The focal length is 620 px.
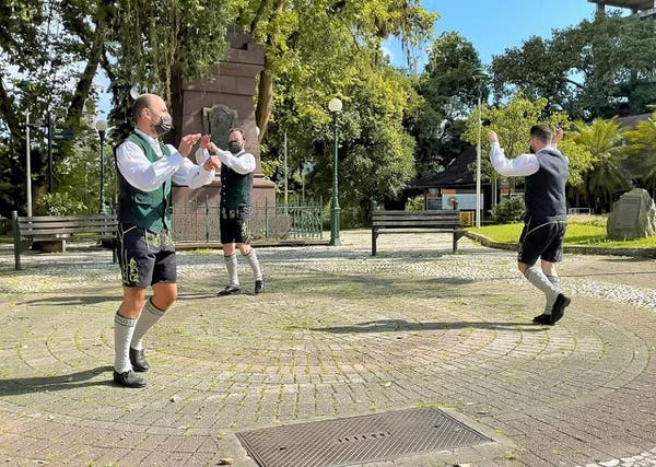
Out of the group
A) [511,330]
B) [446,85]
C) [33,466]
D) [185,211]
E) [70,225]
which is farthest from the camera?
[446,85]

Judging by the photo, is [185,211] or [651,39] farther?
[651,39]

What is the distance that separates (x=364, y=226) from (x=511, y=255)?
2575 centimetres

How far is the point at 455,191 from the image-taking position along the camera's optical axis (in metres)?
40.6

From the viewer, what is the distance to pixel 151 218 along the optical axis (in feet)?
14.0

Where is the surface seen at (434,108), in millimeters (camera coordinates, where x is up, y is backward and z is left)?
(9777, -48688, -8362)

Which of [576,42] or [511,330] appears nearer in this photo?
[511,330]

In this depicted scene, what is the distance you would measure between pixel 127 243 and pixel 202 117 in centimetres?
1269

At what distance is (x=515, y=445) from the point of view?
10.7ft

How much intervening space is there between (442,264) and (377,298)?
4.28m

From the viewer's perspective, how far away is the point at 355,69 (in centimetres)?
2198

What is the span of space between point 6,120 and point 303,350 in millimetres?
17565

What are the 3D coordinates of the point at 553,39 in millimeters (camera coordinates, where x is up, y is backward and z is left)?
(16564, -53125, -19325)

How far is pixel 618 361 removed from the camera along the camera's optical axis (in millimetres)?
4887

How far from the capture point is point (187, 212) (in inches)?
643

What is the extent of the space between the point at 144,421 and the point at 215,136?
43.6 ft

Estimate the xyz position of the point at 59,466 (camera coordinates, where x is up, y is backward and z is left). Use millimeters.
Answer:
(-1130, -3012, 1302)

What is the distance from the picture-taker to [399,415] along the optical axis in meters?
3.73

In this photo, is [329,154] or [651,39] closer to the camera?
[329,154]

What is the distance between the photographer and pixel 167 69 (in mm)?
14734

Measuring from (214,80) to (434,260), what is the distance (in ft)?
26.0

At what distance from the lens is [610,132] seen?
39.8 meters

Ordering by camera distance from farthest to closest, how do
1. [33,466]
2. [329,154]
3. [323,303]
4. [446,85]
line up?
[446,85], [329,154], [323,303], [33,466]
